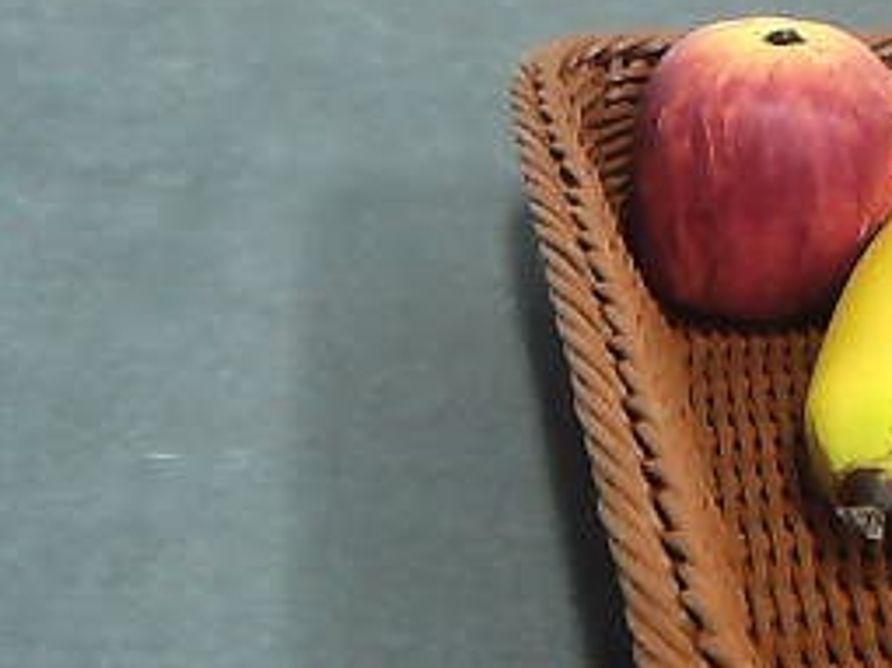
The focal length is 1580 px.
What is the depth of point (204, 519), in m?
0.349
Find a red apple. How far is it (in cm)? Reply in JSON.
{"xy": [767, 155], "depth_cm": 37.8}
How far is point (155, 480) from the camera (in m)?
0.360
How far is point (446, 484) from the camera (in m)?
0.363
